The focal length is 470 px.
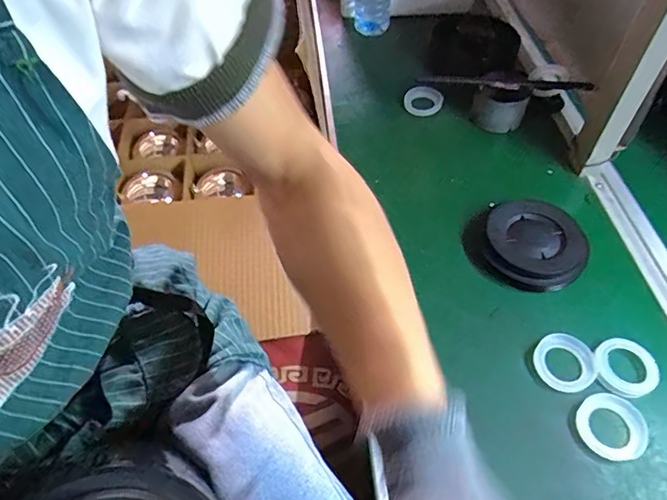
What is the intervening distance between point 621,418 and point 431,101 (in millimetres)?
499

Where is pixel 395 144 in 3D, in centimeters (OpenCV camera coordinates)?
(10.4, -17.8, 79.8)

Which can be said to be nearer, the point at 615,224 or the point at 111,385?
the point at 111,385

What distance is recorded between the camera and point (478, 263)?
1.827 ft

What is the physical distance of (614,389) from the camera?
46.0 cm

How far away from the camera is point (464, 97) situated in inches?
27.61

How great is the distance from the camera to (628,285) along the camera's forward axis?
0.55 m

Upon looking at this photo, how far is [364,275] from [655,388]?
37.3 centimetres

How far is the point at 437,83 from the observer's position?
719mm

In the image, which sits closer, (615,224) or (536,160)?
(615,224)

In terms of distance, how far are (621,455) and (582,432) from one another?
0.03m

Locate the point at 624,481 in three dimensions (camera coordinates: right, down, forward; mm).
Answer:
(257, 204, 420)

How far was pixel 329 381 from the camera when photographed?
0.55m

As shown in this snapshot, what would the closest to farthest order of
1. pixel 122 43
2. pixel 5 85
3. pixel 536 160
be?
pixel 5 85, pixel 122 43, pixel 536 160

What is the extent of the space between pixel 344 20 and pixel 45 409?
2.798 feet

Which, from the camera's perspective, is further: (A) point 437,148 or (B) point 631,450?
(A) point 437,148

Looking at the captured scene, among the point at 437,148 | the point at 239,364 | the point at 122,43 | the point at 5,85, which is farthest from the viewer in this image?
the point at 437,148

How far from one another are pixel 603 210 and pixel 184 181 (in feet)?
1.95

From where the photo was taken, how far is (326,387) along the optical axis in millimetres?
547

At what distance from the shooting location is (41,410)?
28.7 cm

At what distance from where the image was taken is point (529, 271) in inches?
20.67

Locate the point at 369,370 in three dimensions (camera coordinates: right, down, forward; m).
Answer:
(0.019, 0.064, 0.250)

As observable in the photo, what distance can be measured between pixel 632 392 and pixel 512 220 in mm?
221
